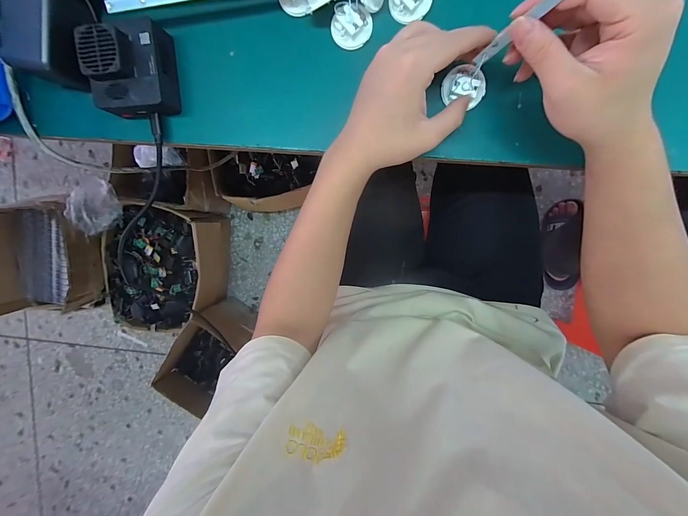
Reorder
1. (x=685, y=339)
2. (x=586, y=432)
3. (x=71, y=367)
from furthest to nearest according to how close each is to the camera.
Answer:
(x=71, y=367) > (x=685, y=339) > (x=586, y=432)

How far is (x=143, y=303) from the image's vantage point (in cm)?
91.3

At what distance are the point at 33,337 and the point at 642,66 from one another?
195.0cm

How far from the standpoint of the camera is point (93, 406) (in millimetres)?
1283

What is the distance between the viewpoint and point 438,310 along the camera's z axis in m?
0.38

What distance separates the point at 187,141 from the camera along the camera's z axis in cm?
31.6

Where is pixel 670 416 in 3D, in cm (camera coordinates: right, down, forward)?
(23.2, 11.3, 20.8)

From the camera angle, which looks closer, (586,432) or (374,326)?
(586,432)

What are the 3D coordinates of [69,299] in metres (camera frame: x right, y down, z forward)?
(-0.774, 0.118, 0.827)

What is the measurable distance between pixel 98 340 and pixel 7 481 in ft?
3.15

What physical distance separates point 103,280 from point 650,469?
1219 millimetres

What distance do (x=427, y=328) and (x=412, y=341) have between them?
0.03 m

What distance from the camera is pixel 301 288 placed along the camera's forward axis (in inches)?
12.13

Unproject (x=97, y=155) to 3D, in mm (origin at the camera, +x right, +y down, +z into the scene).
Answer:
(-968, -402, 1153)

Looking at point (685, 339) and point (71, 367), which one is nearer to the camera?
point (685, 339)

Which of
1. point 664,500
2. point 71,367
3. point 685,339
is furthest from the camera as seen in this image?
point 71,367

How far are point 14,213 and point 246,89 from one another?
1.12m

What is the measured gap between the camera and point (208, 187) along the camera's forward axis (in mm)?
915

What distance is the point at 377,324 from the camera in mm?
373

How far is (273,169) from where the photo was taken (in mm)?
812

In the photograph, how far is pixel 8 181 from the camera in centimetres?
121.6

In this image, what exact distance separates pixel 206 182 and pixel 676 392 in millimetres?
1015

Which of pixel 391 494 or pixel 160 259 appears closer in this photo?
pixel 391 494
